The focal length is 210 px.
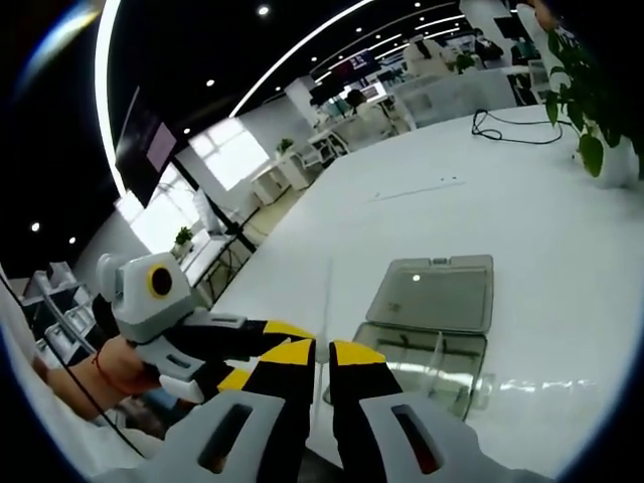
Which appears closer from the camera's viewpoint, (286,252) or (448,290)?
(448,290)

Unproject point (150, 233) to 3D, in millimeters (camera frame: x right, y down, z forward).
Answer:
(-3781, -266, 3538)

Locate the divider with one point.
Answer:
[322,350]

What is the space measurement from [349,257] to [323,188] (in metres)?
0.551

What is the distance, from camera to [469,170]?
419mm

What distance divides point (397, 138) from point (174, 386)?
3.763 feet

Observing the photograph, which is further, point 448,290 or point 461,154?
point 461,154

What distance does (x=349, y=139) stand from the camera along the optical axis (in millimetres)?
2060

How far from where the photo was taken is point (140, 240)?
3.384m

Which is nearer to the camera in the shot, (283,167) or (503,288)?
(503,288)

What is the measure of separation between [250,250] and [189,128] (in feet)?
16.157

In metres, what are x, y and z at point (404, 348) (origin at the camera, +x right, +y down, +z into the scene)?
(0.106, 0.135, 0.242)

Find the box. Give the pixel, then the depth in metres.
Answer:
[423, 356], 0.217 metres

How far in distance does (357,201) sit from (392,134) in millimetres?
1746

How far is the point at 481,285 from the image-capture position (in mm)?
211

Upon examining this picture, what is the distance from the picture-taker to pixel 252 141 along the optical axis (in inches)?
201.75

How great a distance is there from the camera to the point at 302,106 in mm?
5053

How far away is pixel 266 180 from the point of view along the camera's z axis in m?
4.776

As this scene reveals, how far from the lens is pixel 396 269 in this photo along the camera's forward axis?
31.9 centimetres
